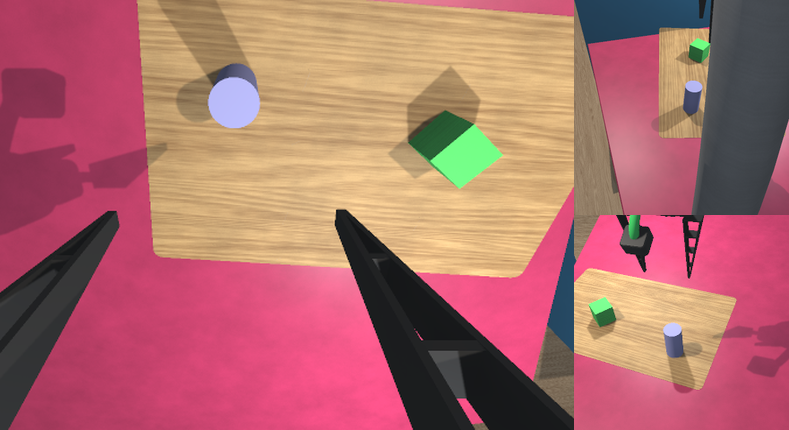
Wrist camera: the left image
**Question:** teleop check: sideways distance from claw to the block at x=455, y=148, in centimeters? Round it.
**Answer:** 19 centimeters to the right

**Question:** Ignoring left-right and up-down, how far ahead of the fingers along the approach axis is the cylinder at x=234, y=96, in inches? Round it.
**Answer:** 6 inches

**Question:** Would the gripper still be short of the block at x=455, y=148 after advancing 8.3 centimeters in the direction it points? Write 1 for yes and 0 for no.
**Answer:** 1

